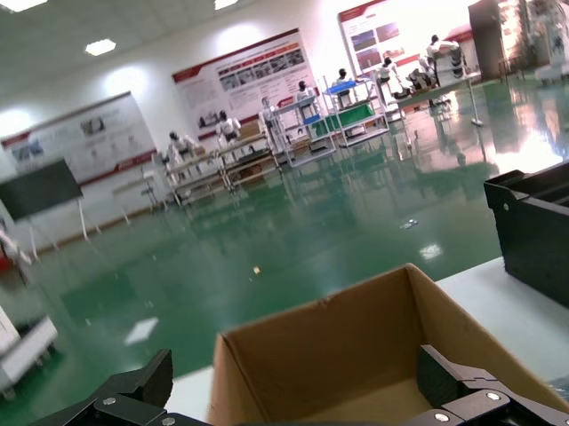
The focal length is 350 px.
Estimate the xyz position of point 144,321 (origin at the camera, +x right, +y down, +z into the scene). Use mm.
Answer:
(-1128, 905, 2844)

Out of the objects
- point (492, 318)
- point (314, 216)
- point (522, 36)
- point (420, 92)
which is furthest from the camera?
point (522, 36)

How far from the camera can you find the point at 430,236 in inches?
98.31

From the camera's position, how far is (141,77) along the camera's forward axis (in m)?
6.40

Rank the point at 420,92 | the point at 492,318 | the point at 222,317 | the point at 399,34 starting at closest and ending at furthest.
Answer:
the point at 492,318
the point at 222,317
the point at 420,92
the point at 399,34

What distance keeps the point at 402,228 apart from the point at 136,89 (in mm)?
5693

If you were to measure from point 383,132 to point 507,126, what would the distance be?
7.798 feet

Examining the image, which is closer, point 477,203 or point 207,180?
point 477,203

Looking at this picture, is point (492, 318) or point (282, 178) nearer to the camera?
point (492, 318)

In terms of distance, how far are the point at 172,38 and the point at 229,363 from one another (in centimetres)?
712.3

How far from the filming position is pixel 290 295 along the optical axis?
2457 mm

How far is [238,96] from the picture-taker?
672.7 centimetres

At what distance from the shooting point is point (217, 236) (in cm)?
426.4

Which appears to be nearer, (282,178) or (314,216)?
(314,216)

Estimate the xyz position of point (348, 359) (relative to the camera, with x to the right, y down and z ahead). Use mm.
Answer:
(82, 184, 431)

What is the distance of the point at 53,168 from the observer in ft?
20.17

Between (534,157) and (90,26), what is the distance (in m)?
6.11

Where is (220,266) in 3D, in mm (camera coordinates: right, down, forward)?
(-589, 532, 3360)

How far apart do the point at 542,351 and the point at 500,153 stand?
363.6 centimetres

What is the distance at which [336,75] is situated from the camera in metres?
6.86

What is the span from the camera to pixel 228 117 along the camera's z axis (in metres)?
6.77

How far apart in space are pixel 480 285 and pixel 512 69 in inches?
268.85

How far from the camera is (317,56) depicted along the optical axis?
22.239ft
